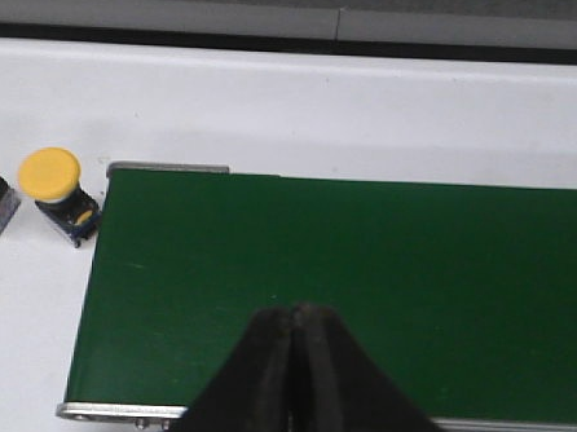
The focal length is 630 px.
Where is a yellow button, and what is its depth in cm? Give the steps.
Position in the image: (48, 173)
Endpoints: (18, 174), (79, 174)
Apparent size = 79 - 18 = 61 px
Physical size ≈ 3.7 cm
Depth = focal length * physical size / apparent size = 630 * 3.7 / 61 = 38.2 cm
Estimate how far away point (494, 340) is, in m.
0.362
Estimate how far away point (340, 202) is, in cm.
40.2
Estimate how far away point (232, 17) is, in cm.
52.4
